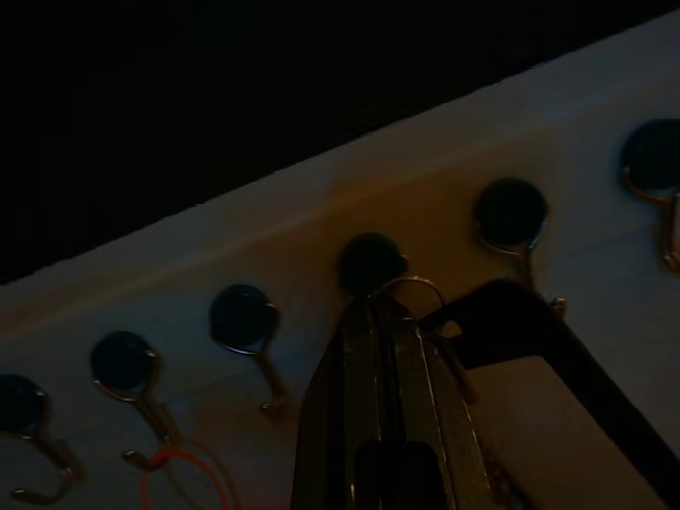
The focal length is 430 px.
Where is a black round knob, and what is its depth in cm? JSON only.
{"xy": [121, 361], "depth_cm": 13.2}
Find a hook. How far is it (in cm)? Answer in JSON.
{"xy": [22, 397], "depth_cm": 13.6}
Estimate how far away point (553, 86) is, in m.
0.117
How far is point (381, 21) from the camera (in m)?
0.120
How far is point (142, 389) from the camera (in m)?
0.135
